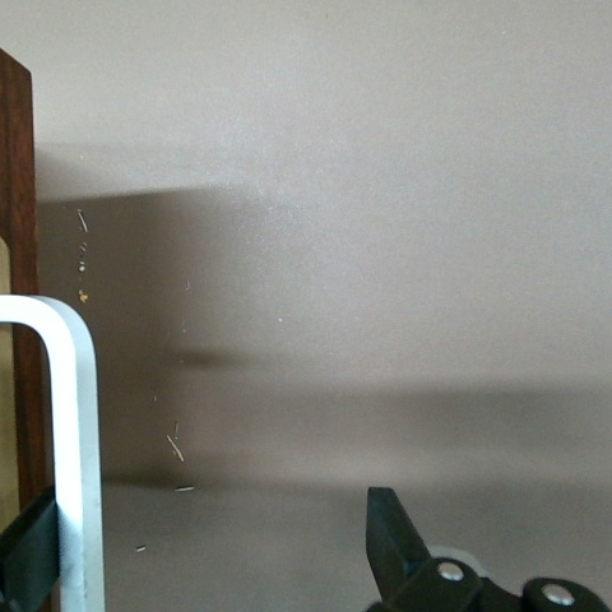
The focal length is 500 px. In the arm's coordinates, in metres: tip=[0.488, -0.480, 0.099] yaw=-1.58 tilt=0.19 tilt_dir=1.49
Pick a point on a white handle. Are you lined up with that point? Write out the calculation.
White handle: pixel (61, 328)
Where the gripper would land: (273, 409)
Offset right in the image ≈ -0.034 m
Offset up in the image ≈ 0.061 m
Image right, in the arm's axes = (cos(yaw), sin(yaw)) = (cos(-1.58), sin(-1.58)) = (-0.009, -1.000)
Image up, in the arm's axes = (-sin(yaw), cos(yaw)) = (1.000, -0.009)
Move = offset right × image right + offset up × image up = -0.034 × (-0.009, -1.000) + 0.061 × (1.000, -0.009) = (0.061, 0.033) m
New position = tip + move = (0.488, -0.480) + (0.061, 0.033) = (0.549, -0.447) m
Distance to move = √(0.061² + 0.033²) = 0.069 m
Lined up (within 0.02 m)? 0.069 ≥ 0.02, so no
